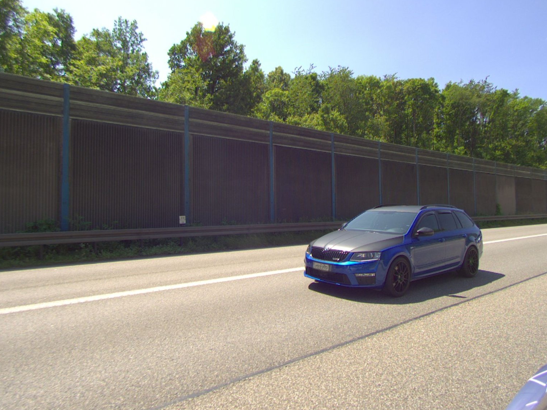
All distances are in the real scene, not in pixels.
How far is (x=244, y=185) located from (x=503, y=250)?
9137 millimetres

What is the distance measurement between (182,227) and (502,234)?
15426mm

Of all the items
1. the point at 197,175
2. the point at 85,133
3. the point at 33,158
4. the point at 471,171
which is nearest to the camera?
the point at 33,158

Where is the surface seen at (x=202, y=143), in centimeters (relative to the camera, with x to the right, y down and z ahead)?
(-271, -224, 1343)

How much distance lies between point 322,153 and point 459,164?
1429 cm

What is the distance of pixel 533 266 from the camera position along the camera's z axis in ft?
28.8

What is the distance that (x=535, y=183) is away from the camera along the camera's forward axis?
35563 millimetres

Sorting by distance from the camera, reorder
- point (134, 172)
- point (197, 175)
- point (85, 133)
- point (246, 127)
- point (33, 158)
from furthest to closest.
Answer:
point (246, 127) > point (197, 175) > point (134, 172) > point (85, 133) > point (33, 158)

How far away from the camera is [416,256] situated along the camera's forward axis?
20.5 feet

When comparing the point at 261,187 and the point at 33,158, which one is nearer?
the point at 33,158

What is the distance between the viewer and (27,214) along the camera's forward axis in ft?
32.2

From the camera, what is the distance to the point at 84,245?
10.3 metres

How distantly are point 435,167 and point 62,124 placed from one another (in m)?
22.0

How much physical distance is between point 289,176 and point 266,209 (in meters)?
1.93

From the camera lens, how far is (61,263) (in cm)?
874

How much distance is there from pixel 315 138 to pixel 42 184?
11707mm

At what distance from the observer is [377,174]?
20413 mm

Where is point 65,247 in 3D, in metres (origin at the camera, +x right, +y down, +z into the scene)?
(-5.75, 1.12, 9.59)

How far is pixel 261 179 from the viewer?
15125 mm

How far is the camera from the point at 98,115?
1117 centimetres

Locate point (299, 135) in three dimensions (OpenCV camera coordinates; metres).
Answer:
(1.20, -3.15, 16.76)

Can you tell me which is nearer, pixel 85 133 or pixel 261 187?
pixel 85 133
